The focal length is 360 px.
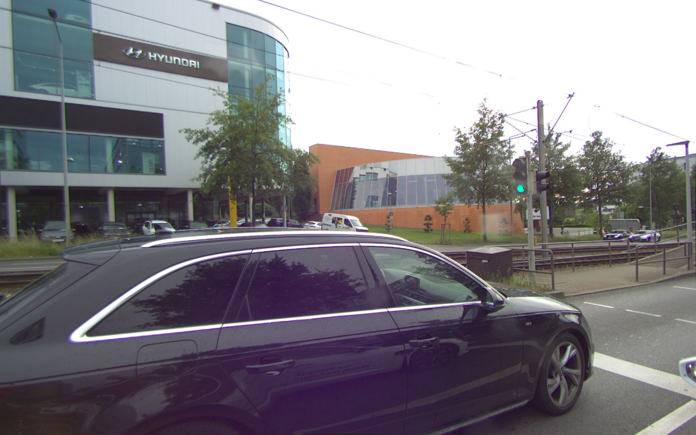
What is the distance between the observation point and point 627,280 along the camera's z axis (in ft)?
30.5

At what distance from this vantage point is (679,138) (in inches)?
471

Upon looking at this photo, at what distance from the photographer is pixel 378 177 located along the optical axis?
56.7 metres

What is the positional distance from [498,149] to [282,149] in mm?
23669

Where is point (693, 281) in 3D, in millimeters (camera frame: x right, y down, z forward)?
(8877, 1539, 9248)

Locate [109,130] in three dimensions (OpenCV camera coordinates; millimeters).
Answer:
(-19508, -6975, 28870)

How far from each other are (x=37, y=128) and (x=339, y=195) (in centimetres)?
4458

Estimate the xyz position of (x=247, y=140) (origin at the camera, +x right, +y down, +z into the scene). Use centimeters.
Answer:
(-664, -493, 2303)

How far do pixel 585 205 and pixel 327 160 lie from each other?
4033cm

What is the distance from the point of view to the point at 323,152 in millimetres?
63861

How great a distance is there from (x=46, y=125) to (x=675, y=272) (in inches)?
1461

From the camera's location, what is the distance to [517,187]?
27.0 feet

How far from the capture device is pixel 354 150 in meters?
68.0

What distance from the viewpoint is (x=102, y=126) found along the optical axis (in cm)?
2856

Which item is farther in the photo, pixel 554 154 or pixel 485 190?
pixel 554 154

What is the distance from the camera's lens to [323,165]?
63.7 meters

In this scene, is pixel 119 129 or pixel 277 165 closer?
pixel 277 165

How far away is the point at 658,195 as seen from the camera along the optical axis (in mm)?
58355

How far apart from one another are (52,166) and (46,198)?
60.9 feet

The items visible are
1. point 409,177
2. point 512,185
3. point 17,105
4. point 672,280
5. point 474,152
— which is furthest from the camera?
point 409,177

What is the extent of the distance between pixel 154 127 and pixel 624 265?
33235mm

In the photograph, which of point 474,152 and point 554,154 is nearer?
point 474,152

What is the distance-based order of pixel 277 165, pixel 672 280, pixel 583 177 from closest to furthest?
1. pixel 672 280
2. pixel 277 165
3. pixel 583 177
